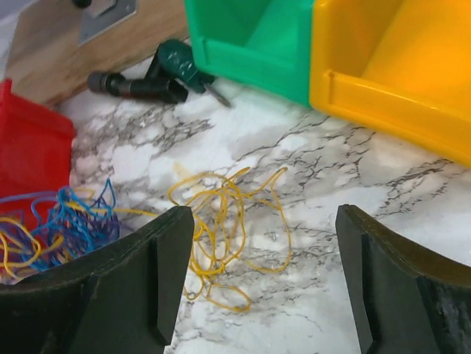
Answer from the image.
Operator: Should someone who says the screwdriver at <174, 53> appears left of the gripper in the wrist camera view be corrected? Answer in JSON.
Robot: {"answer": "no"}
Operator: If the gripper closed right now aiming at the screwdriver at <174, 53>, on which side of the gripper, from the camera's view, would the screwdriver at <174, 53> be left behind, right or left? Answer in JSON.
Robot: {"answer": "left"}
